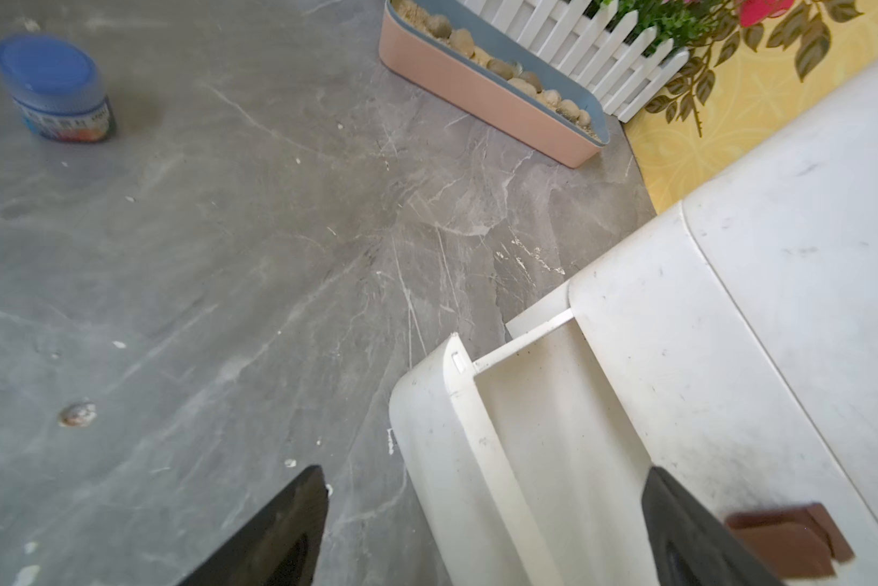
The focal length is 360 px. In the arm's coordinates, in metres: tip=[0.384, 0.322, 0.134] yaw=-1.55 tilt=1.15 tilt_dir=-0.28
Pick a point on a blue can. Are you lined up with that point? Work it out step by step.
Blue can: pixel (50, 75)
Going straight down, the gripper lands at: (345, 508)
Error right in the picture ≈ -0.177 m
Error up in the picture ≈ 0.152 m
Picture right, in the arm's axes = (cos(yaw), sin(yaw)) = (cos(-1.55), sin(-1.55)) = (0.021, -1.000)
Picture up, in the arm's axes = (-sin(yaw), cos(yaw)) = (1.000, 0.021)
Move = error right × picture right + error up × picture up = -0.177 × (0.021, -1.000) + 0.152 × (1.000, 0.021) = (0.148, 0.180) m
Target = tip + move = (0.384, 0.322) + (0.148, 0.180) = (0.532, 0.502) m
Length of the move = √(0.148² + 0.180²) = 0.233 m
Lined up (within 0.02 m)? 0.233 ≥ 0.02, so no
